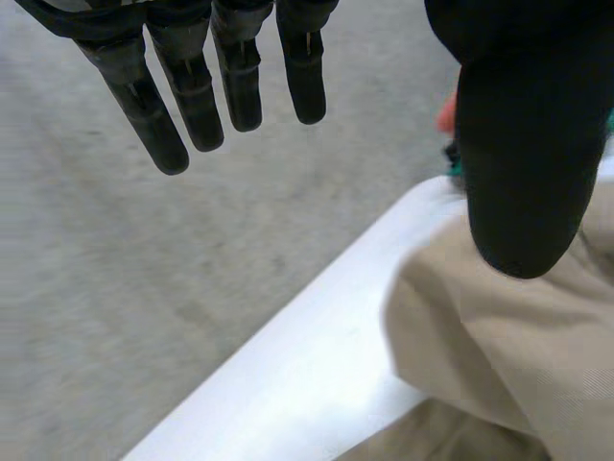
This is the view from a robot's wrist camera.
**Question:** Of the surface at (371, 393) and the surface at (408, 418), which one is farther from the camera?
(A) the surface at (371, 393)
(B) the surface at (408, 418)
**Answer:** (A)

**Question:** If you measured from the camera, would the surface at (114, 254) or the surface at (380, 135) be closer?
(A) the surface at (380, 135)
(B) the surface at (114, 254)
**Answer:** (B)

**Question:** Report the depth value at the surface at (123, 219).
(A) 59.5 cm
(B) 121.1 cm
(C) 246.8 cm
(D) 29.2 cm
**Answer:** (A)

